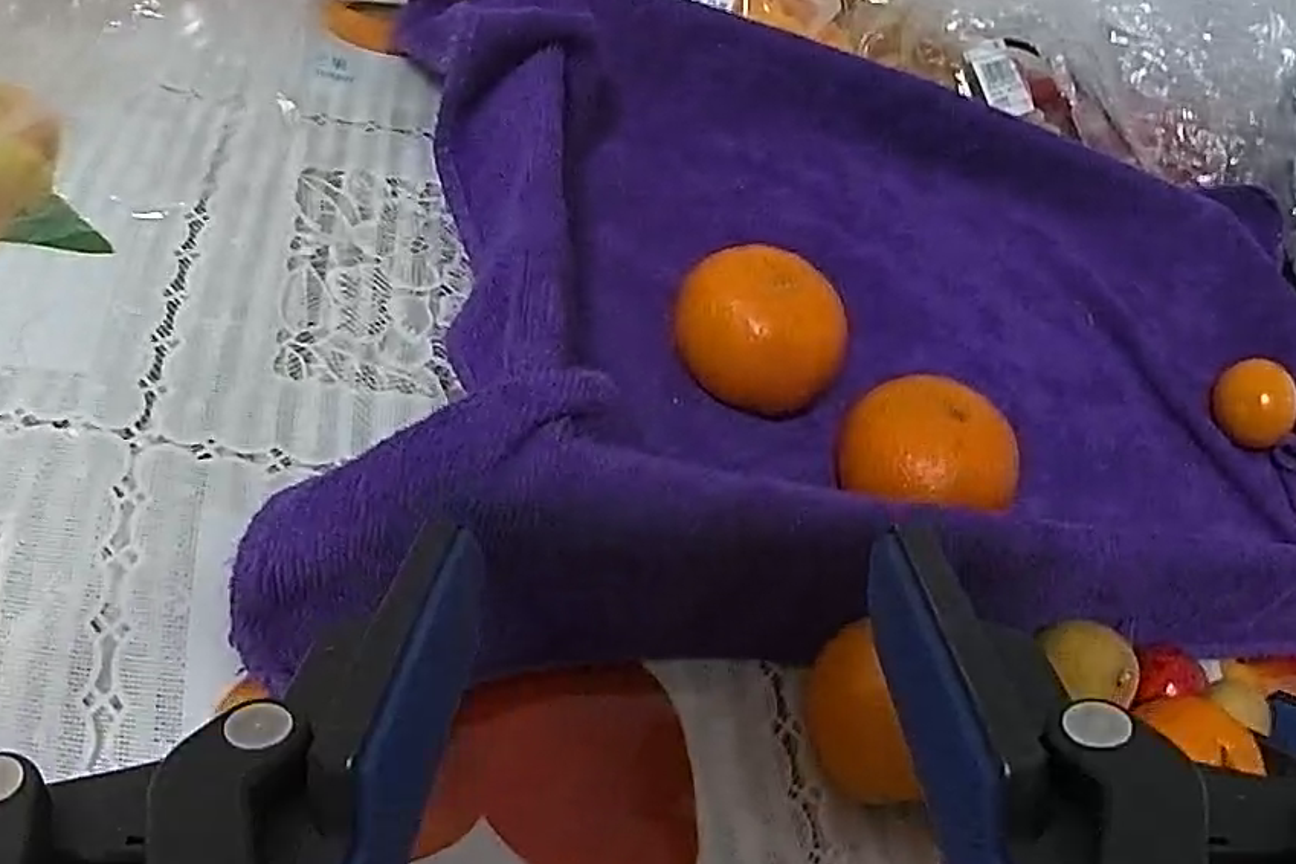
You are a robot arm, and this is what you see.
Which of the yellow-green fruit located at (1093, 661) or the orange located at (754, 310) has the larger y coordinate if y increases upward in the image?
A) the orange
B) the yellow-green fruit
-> A
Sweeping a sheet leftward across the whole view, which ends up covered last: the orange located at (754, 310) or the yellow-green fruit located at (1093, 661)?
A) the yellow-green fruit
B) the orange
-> B
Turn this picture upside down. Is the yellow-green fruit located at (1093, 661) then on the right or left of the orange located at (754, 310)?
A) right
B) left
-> B
